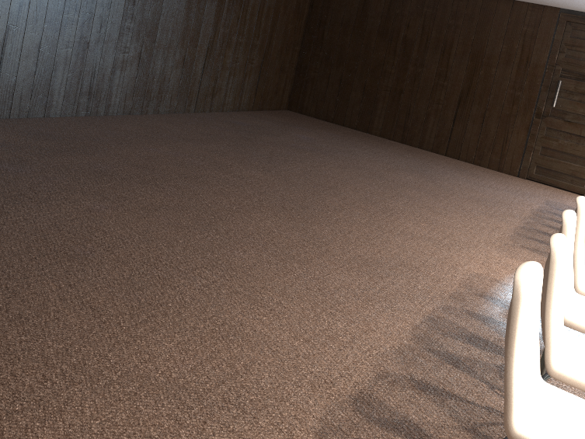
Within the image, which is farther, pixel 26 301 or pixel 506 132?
pixel 506 132

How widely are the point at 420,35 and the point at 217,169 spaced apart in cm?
514

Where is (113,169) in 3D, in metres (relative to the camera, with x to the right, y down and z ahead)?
(-1.48, -0.41, 5.63)

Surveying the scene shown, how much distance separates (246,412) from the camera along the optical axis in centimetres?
283

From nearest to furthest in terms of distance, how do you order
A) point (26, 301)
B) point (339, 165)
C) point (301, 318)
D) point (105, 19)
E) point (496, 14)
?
point (26, 301), point (301, 318), point (105, 19), point (339, 165), point (496, 14)

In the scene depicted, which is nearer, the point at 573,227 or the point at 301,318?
the point at 573,227

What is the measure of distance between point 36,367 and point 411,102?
8437 mm

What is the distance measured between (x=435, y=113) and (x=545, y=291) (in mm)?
7810

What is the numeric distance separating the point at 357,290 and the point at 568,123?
6.39 m

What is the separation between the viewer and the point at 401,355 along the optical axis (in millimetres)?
3611

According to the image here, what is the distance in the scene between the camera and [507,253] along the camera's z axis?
19.2 feet

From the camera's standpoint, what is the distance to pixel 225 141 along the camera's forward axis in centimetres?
773

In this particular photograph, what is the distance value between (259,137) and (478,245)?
342 cm

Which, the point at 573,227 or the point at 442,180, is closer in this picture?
the point at 573,227

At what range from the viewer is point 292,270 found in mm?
4376

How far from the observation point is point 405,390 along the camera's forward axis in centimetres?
329

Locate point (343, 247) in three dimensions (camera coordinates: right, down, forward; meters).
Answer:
(0.37, 0.19, 5.04)

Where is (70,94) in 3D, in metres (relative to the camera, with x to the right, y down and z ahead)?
(-2.36, -1.31, 7.08)

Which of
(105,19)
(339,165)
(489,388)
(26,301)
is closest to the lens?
(26,301)

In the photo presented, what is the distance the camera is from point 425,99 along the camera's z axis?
10.3 m

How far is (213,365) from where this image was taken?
310 centimetres

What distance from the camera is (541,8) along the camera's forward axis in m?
9.27

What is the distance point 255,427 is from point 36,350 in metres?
0.94
